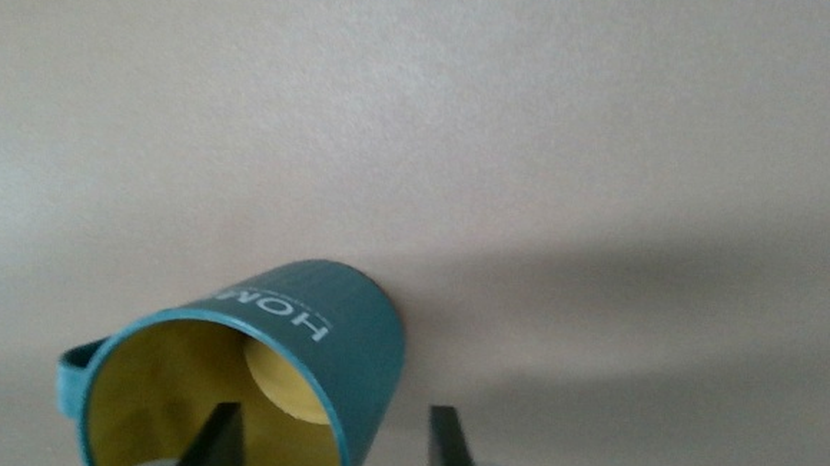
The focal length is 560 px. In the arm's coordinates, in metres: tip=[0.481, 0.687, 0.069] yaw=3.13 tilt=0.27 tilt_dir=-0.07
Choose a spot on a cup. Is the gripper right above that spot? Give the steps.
Cup: at (301, 343)
Where the gripper would land: (392, 358)
Error right in the image ≈ -0.006 m
Error up in the image ≈ 0.031 m
Image right, in the arm's axes = (cos(yaw), sin(yaw)) = (cos(3.13), sin(3.13)) = (-1.000, 0.012)
Image up, in the arm's axes = (-sin(yaw), cos(yaw)) = (-0.012, -1.000)
Move = error right × image right + error up × image up = -0.006 × (-1.000, 0.012) + 0.031 × (-0.012, -1.000) = (0.006, -0.031) m
Target = tip + move = (0.481, 0.687) + (0.006, -0.031) = (0.487, 0.656) m
Length of the move = √(0.006² + (-0.031)²) = 0.032 m
Lined up (within 0.02 m)? 0.032 ≥ 0.02, so no
